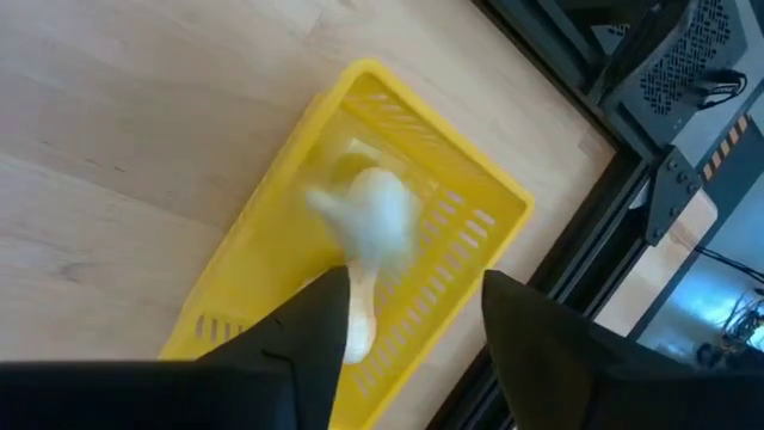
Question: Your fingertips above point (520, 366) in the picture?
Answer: Yep.

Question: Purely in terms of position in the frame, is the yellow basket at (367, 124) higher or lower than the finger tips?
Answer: In the frame, the yellow basket at (367, 124) appears higher than the finger tips.

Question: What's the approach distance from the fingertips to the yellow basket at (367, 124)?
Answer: 3.8 in from the fingertips.

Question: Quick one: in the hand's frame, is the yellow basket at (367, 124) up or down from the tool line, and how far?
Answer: It's 1.2 in up.

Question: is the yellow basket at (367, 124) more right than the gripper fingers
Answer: Nope.

